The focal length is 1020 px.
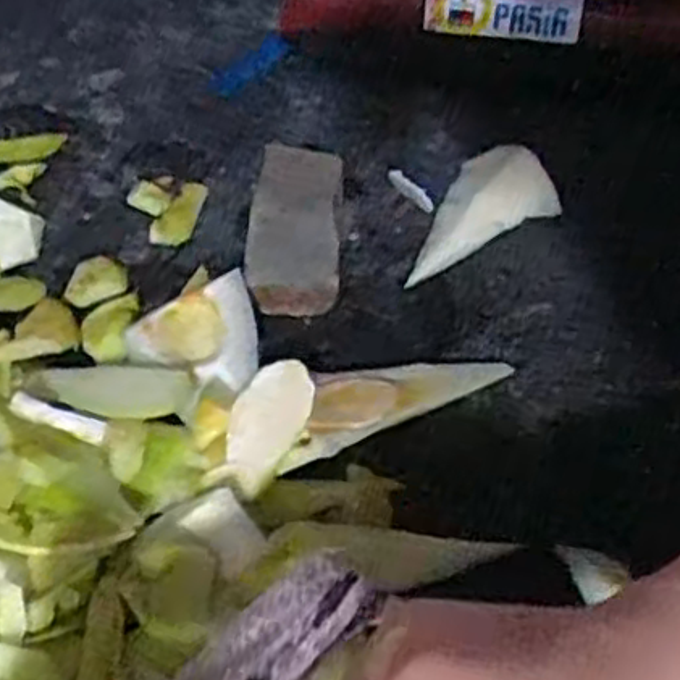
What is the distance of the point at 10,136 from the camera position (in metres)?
0.659

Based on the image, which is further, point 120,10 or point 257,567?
point 120,10

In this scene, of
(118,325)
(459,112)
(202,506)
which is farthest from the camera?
(459,112)

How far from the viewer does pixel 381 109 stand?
674mm

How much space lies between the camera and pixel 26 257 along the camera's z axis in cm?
57.0

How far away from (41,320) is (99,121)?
0.694ft

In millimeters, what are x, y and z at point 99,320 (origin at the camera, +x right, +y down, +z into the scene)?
(-126, -10, 525)

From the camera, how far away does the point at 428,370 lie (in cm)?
49.9

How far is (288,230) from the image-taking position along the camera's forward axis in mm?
559

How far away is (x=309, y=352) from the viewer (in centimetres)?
53.2

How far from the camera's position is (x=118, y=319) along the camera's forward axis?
0.525 metres

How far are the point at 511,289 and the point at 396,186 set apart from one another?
0.099 m

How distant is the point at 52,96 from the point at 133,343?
267 mm

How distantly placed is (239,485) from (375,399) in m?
0.075

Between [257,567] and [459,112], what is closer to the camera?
[257,567]

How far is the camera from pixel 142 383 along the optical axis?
47.6 centimetres

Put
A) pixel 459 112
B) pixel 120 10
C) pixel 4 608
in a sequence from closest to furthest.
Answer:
pixel 4 608 → pixel 459 112 → pixel 120 10

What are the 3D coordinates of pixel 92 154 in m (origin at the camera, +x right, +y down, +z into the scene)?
(-0.159, -0.120, 0.648)

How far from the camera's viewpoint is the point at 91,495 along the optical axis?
42.1 centimetres

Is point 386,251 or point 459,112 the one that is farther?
point 459,112

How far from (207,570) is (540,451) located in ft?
0.565

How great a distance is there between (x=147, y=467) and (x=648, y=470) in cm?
22.9

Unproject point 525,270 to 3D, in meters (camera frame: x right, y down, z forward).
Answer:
(0.100, -0.038, 0.566)
